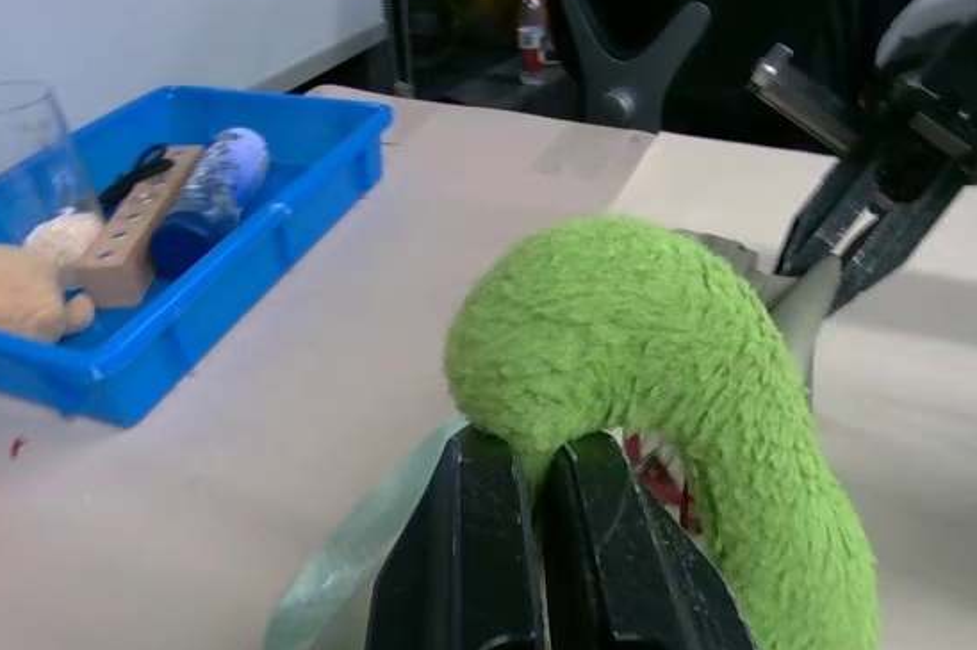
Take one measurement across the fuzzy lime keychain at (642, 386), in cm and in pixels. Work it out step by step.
Real size ≈ 7.0 cm
Edges: (505, 255), (877, 611)
Apparent size = √((877 - 505)² + (611 - 255)²) = 515 px
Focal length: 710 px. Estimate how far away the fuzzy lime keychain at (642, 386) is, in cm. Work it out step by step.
Depth = focal length × real size / apparent size = 710 × 7.0 / 515 = 9.7 cm
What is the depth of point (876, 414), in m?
0.38
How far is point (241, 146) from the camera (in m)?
0.55
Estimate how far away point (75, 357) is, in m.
0.35
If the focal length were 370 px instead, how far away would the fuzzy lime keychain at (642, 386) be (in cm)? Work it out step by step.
Depth = focal length × real size / apparent size = 370 × 7.0 / 515 = 5.0 cm
